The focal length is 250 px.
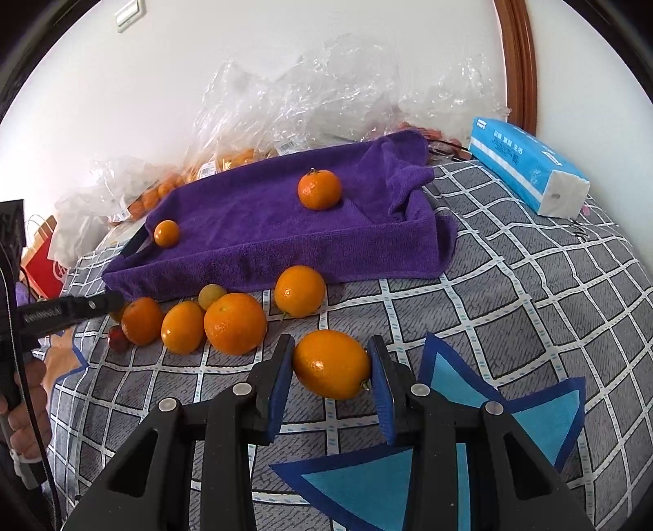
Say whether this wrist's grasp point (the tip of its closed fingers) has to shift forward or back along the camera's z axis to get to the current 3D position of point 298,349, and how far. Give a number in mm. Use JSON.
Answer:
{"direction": "back", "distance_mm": 24}

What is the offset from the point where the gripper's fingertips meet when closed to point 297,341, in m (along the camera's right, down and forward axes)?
(-0.021, 0.001, 0.017)

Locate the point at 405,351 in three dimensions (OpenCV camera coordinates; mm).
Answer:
(40, 40, 130)

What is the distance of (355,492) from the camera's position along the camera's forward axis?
0.079m

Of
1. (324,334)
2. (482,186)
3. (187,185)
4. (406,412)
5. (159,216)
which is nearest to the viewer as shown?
(406,412)

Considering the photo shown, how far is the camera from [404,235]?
0.153 meters

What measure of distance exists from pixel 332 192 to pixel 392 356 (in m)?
0.161

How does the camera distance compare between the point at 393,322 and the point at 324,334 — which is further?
the point at 393,322

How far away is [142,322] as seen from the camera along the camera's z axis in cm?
15.4

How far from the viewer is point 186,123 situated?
0.392 metres

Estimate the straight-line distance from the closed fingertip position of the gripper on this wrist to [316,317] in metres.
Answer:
0.034

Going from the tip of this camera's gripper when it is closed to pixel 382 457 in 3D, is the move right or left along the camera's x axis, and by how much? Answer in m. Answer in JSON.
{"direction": "right", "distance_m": 0.021}

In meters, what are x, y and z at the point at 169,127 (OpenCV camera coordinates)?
(-0.354, -0.331, 0.391)

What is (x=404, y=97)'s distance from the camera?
13.68 inches

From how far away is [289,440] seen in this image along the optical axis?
0.341 feet

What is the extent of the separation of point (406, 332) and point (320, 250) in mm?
74

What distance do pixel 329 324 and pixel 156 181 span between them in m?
0.474

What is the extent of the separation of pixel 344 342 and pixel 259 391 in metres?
0.043

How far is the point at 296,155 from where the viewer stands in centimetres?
30.7

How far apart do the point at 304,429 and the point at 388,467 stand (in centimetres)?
4.5

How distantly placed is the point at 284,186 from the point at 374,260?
0.199 m

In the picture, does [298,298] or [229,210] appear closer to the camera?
[298,298]

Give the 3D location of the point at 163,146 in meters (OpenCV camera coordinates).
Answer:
(-0.383, -0.300, 0.419)

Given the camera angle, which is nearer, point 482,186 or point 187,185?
point 482,186

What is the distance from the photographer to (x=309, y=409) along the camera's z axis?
11.6 centimetres

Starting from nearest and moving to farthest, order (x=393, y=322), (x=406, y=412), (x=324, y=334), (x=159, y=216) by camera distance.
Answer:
(x=406, y=412) < (x=324, y=334) < (x=393, y=322) < (x=159, y=216)

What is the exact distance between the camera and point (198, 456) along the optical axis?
0.097 meters
